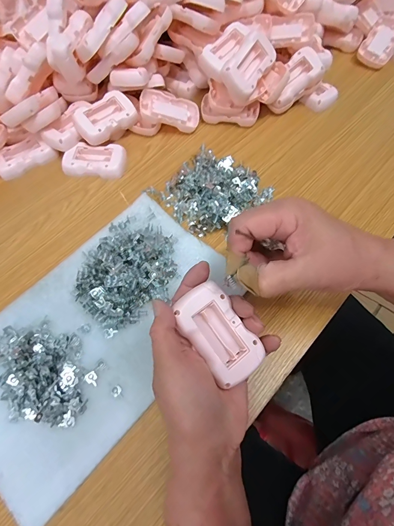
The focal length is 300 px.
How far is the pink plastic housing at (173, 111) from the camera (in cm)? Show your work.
Opposite edges: (139, 102), (199, 119)
Physical span ≈ 9.5 cm
Span in pixels = sqrt((199 - 139)^2 + (119 - 102)^2) = 62 px
Depth = focal length * physical span / span in pixels = 300 * 9.5 / 62 = 46.0 cm
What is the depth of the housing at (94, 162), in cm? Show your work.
Opposite edges: (62, 157), (126, 162)
Physical span ≈ 9.0 cm
Span in pixels = sqrt((126 - 62)^2 + (162 - 157)^2) = 64 px
Depth = focal length * physical span / span in pixels = 300 * 9.0 / 64 = 42.2 cm
